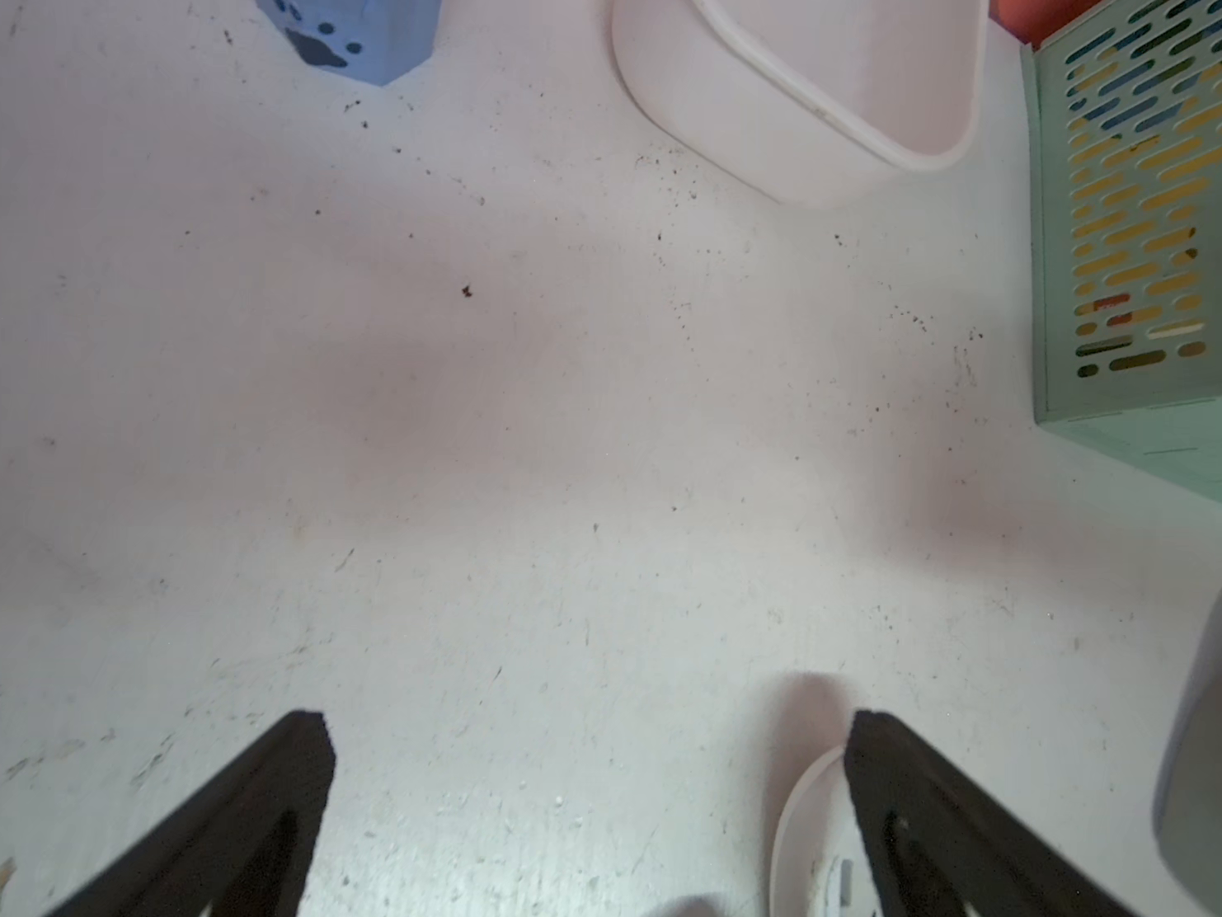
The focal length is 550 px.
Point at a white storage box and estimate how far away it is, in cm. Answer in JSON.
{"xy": [810, 112], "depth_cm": 20.8}
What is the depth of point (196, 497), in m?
0.163
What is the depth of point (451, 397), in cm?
19.7
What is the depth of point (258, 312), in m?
0.176
